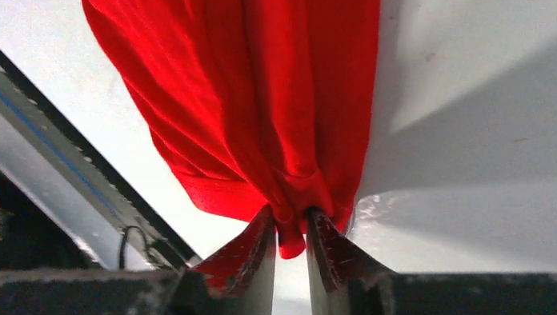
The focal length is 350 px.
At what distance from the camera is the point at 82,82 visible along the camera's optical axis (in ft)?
0.736

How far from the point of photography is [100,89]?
21.5 centimetres

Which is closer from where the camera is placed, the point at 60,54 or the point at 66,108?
the point at 60,54

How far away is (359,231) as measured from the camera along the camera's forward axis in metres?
0.147

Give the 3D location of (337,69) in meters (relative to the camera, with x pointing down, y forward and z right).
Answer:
(-0.024, 0.096, 0.016)

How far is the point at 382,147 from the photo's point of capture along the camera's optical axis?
0.368 ft

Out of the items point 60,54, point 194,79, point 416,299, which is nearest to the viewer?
point 416,299

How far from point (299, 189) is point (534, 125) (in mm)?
69

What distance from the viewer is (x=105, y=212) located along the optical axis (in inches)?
15.56

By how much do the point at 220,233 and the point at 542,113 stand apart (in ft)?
0.672

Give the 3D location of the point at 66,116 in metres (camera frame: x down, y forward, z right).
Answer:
(-0.033, 0.287, -0.172)

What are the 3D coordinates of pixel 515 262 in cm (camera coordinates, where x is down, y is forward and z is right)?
(3.4, 10.7, 7.8)

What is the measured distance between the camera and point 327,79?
0.324 feet

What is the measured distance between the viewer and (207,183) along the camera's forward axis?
151 mm

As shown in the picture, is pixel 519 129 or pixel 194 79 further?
pixel 194 79

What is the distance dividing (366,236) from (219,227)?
122 millimetres

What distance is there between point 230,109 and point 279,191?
3.4 cm

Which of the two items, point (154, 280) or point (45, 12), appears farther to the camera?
point (45, 12)

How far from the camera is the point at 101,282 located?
3.4 cm

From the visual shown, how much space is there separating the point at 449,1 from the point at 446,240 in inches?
3.18

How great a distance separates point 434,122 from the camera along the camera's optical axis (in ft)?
0.315

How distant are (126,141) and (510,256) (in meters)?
0.229

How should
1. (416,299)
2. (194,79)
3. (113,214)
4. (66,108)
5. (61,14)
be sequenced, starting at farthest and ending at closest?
(113,214) > (66,108) > (61,14) > (194,79) > (416,299)
